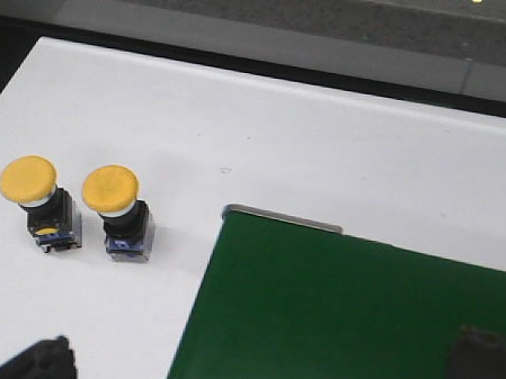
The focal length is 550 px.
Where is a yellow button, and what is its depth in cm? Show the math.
Location: (27, 180)
Opposite edges: (0, 188), (54, 170)
Size in the image = sqrt((54 - 0)**2 + (188 - 170)**2) = 57 px
Physical size ~ 3.6 cm
Depth = focal length * physical size / size in the image = 550 * 3.6 / 57 = 34.7 cm
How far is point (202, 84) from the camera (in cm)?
51.9
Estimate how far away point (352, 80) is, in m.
0.51
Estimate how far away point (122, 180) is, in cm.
37.0
